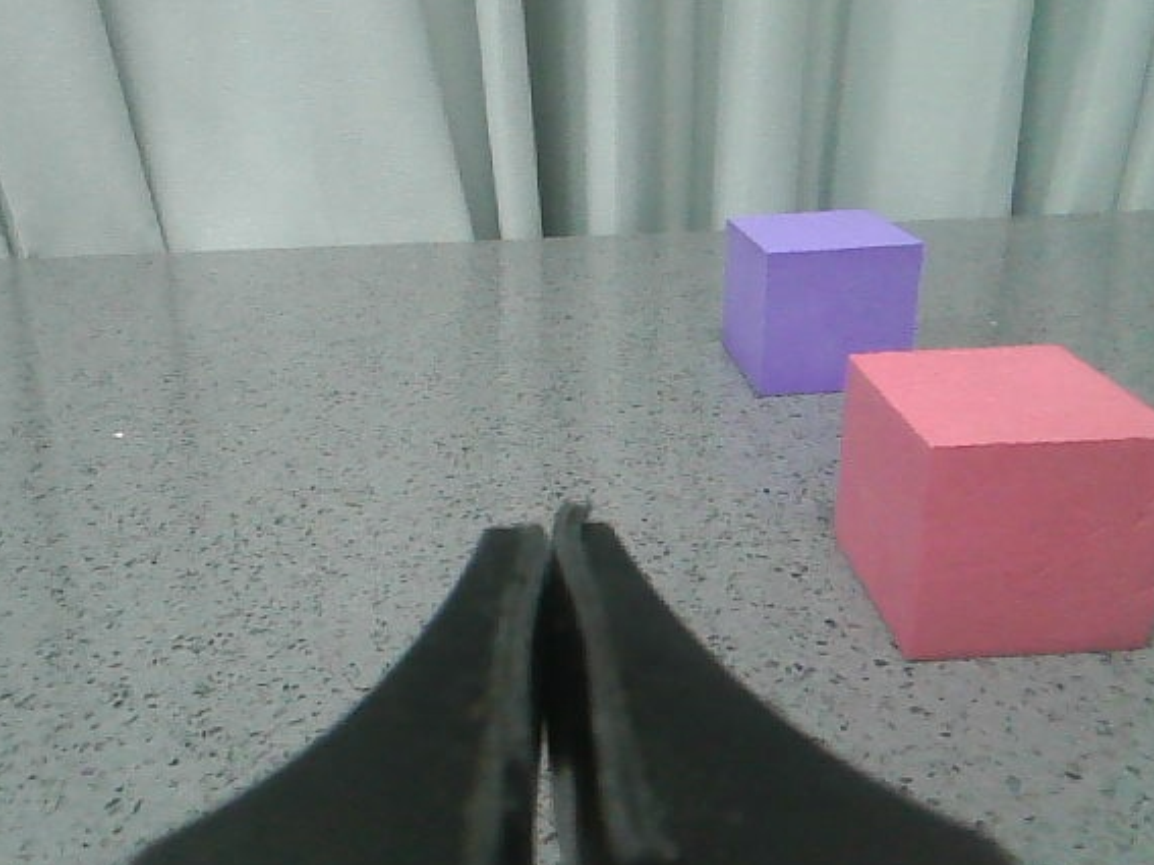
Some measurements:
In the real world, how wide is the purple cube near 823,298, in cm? 8.2 centimetres
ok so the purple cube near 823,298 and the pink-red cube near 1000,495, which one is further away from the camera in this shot The purple cube
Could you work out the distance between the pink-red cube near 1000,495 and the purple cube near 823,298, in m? 0.162 metres
